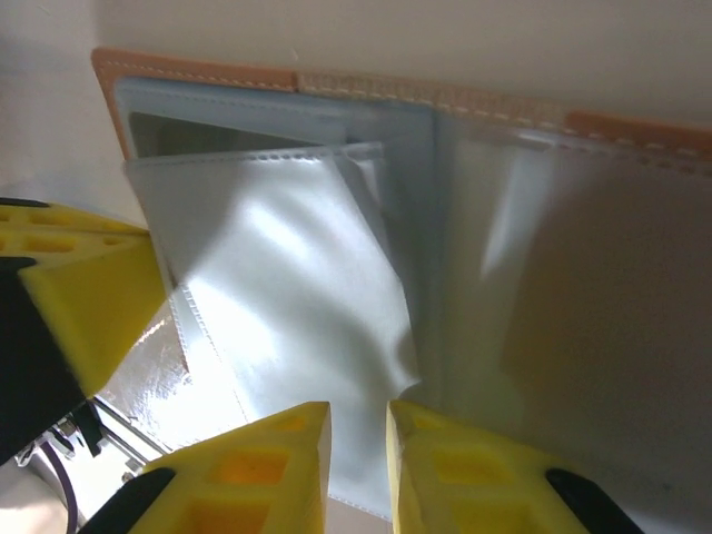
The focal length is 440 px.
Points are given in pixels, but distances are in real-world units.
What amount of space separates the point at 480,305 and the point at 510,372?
0.048ft

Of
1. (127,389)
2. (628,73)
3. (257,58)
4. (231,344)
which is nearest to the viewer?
(628,73)

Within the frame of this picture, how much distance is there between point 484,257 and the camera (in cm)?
7.2

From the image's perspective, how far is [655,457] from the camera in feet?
0.237

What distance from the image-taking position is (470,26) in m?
0.059

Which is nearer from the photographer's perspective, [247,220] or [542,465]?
[542,465]

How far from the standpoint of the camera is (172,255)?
0.111 m

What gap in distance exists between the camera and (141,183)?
0.333 ft

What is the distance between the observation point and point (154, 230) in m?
0.110

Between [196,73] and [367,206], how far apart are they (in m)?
0.048

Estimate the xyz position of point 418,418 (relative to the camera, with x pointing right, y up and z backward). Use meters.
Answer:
(0.012, -0.028, -0.081)

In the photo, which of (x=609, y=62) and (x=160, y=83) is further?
(x=160, y=83)

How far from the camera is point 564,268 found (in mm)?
66

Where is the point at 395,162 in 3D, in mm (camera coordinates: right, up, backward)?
(7, 16, -69)

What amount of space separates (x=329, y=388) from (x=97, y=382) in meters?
0.056

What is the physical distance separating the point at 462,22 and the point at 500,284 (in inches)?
1.56

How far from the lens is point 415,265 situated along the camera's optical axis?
0.077 meters

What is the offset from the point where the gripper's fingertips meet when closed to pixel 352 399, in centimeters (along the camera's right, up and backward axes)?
(-0.2, 0.2, -1.0)

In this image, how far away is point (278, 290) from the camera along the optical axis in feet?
0.321

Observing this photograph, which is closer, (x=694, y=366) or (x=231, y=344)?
(x=694, y=366)

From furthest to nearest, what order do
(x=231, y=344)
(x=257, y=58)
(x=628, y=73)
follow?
1. (x=231, y=344)
2. (x=257, y=58)
3. (x=628, y=73)

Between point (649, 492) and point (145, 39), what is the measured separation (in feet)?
0.438

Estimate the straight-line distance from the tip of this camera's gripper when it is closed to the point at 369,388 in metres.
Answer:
0.008

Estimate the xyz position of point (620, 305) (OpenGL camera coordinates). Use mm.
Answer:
(39, -6, -64)

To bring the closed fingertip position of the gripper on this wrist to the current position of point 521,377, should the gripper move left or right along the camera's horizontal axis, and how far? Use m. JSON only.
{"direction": "right", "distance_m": 0.029}

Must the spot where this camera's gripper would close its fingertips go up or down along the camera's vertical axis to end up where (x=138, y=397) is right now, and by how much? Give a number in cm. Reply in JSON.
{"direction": "down", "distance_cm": 3.0}
